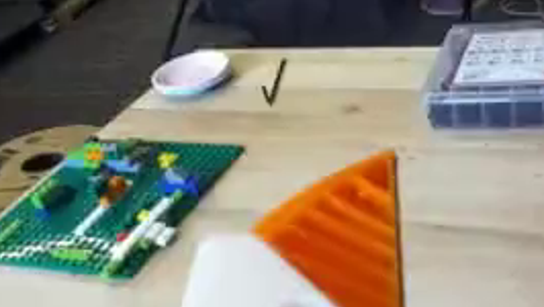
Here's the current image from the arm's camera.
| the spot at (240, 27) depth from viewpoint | 155 cm |
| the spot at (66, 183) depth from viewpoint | 65 cm |
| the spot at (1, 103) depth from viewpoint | 329 cm |
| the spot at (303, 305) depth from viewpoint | 12 cm |
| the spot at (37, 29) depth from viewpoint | 401 cm |
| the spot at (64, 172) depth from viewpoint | 66 cm |
